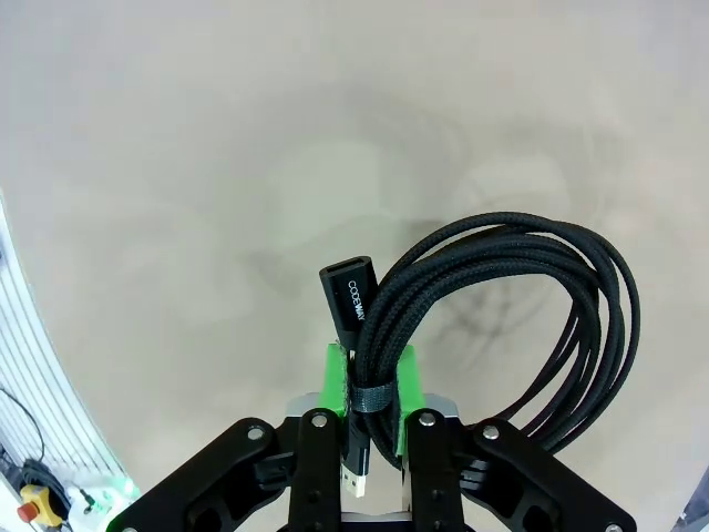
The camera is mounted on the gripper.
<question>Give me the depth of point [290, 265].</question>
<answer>Maybe 0.216 metres.</answer>
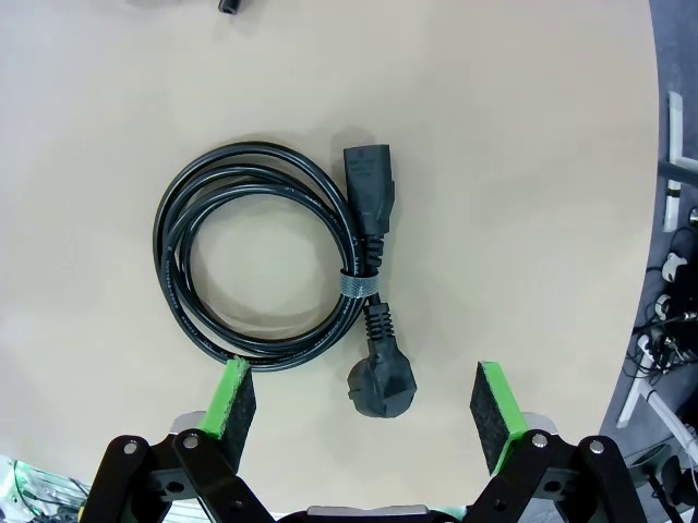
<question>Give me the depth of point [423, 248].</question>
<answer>Maybe 0.220 metres.</answer>
